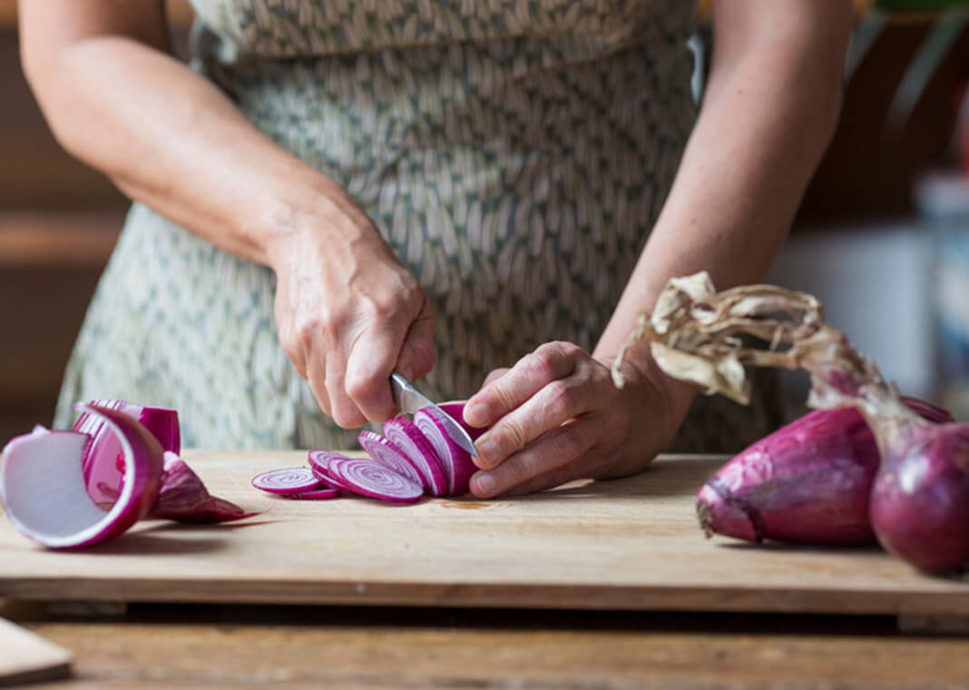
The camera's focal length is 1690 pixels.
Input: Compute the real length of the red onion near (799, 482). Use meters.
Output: Estimated 0.104 meters.
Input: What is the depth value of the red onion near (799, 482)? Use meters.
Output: About 0.644 meters.
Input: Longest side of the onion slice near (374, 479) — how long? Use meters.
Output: close to 0.043 meters
